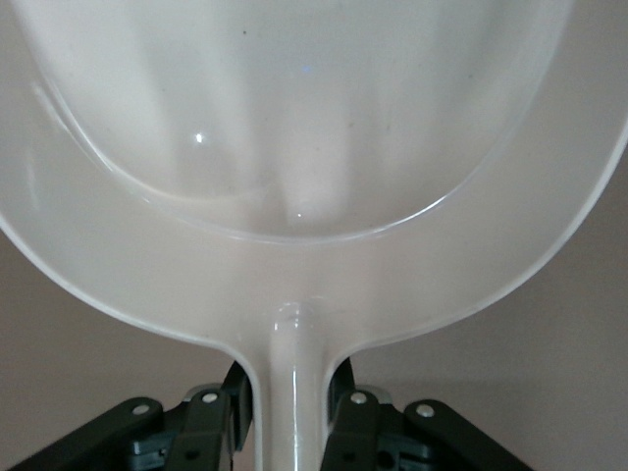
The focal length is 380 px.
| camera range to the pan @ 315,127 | 16 cm |
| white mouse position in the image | Can't see any white mouse |
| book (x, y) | No book visible |
